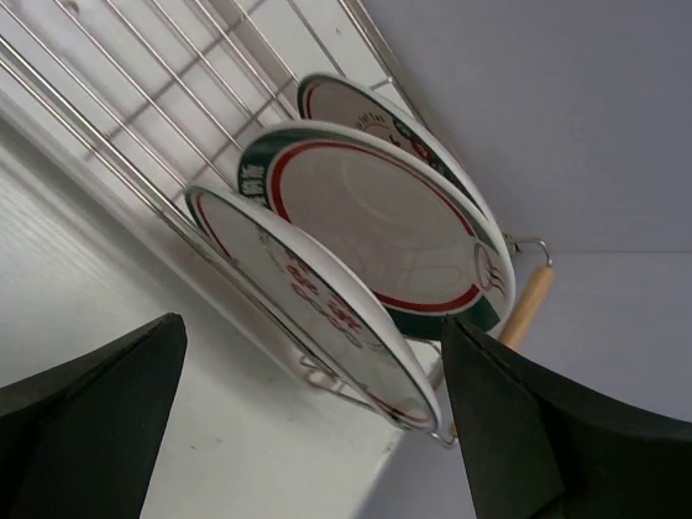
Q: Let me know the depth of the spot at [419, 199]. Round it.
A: Approximately 28 cm.
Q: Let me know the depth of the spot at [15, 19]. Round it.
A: Approximately 30 cm.
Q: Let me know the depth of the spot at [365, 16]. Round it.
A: Approximately 48 cm.
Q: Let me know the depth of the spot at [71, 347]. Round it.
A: Approximately 33 cm.
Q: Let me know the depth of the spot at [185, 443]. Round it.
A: Approximately 38 cm.
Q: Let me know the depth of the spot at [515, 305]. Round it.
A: Approximately 35 cm.
